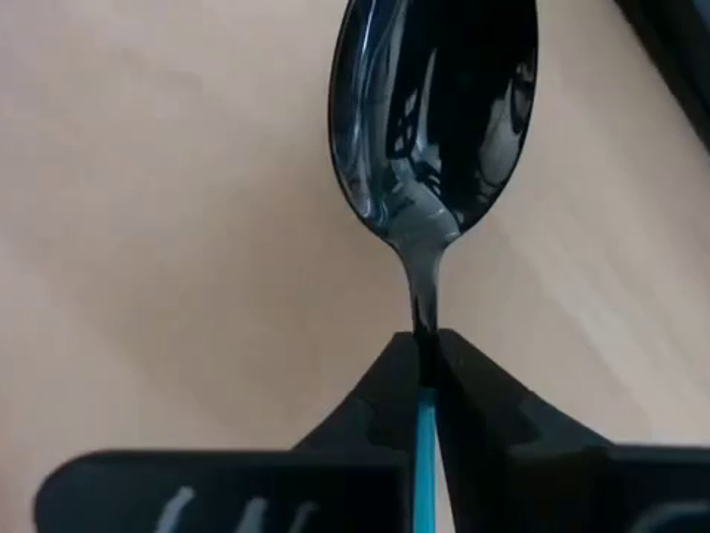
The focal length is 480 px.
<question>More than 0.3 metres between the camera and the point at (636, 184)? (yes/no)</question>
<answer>No</answer>
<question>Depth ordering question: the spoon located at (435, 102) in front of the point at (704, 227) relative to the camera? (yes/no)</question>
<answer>Yes</answer>
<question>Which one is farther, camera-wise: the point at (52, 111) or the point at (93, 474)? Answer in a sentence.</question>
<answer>The point at (52, 111) is deeper.</answer>
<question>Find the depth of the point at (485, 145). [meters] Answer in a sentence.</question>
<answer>The point at (485, 145) sits about 0.095 metres away.</answer>
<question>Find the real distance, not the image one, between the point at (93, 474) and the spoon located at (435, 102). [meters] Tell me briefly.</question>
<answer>Close to 0.081 metres.</answer>
